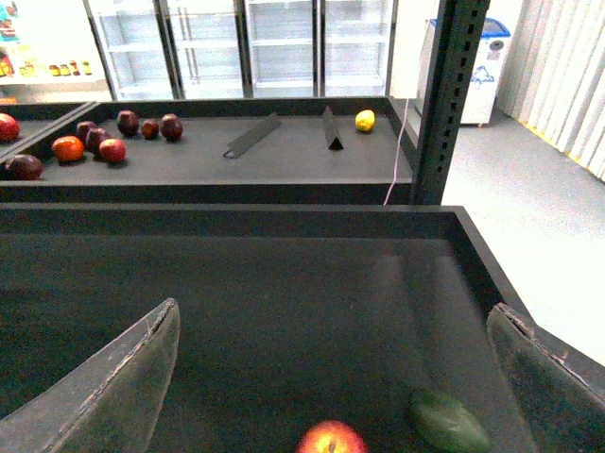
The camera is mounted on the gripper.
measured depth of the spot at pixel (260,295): 664mm
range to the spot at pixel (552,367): 77mm
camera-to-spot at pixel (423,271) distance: 713mm
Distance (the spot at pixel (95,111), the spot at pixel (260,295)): 1213mm
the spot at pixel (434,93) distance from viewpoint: 682mm
